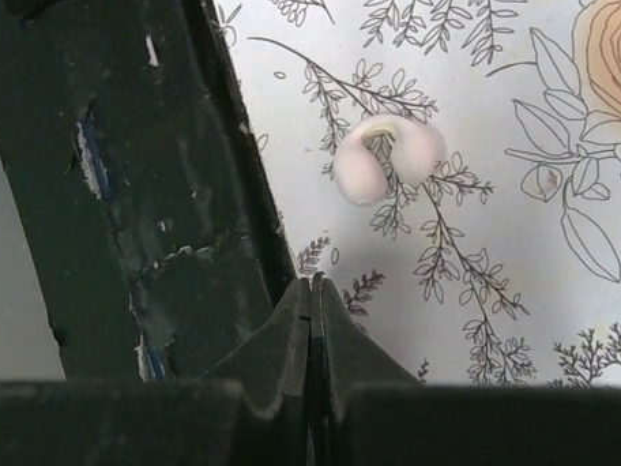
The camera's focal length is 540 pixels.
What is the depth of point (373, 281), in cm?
15.8
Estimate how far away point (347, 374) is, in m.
0.083
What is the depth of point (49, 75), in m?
0.218
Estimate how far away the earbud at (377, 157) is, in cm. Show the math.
Real size ≈ 3.0 cm
Edge pixels: (335, 176), (438, 131)
Size in the image = √((438 - 335)² + (176 - 131)²) = 112 px
Distance from the camera = focal length × real size / size in the image = 540 × 3.0 / 112 = 14.5 cm
